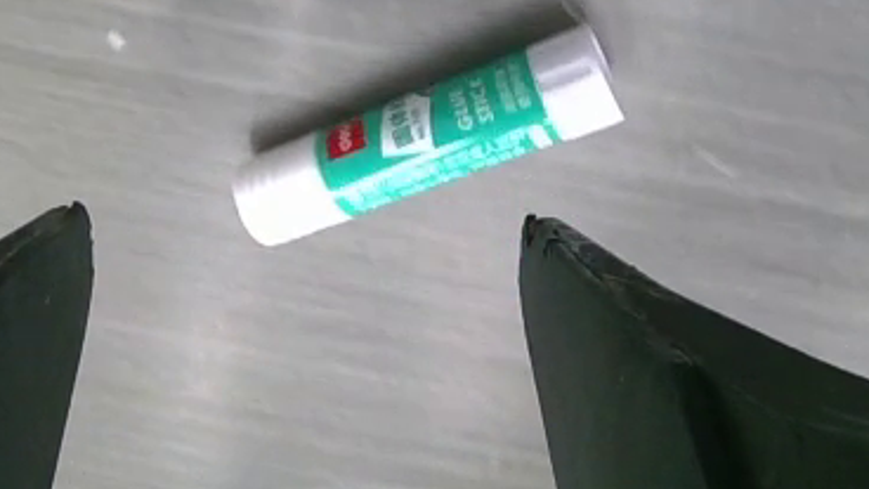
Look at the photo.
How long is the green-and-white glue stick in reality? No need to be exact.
~8 centimetres
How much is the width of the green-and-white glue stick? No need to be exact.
~2 centimetres
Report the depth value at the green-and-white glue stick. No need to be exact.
~18 centimetres
